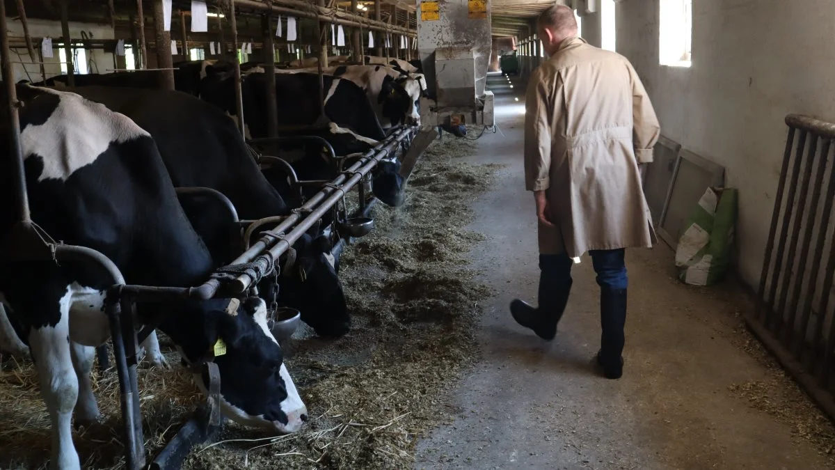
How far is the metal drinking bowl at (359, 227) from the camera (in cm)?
505.1
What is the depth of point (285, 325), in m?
2.96
